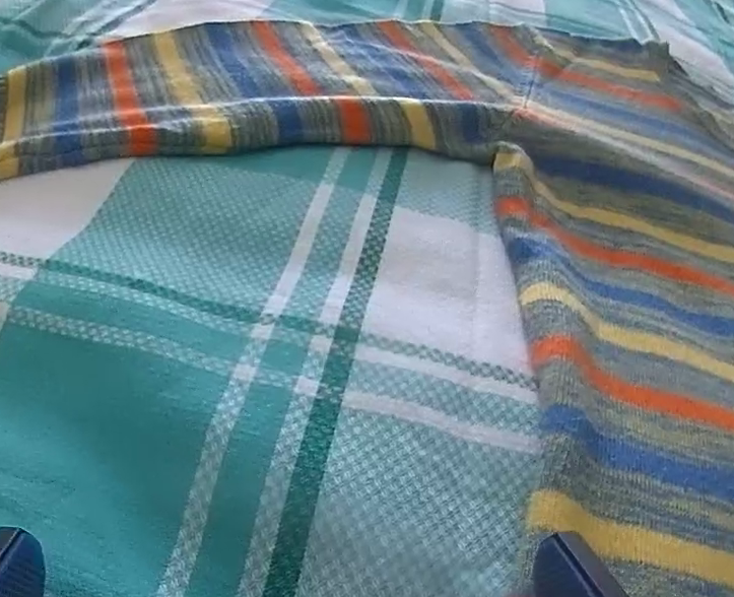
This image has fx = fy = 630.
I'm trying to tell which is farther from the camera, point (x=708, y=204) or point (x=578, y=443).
point (x=708, y=204)
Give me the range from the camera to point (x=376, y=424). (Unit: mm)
149
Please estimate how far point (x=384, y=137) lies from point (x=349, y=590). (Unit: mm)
186
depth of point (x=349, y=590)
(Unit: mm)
117
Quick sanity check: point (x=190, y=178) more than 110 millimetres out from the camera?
yes
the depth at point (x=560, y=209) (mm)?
246
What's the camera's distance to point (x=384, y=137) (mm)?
254
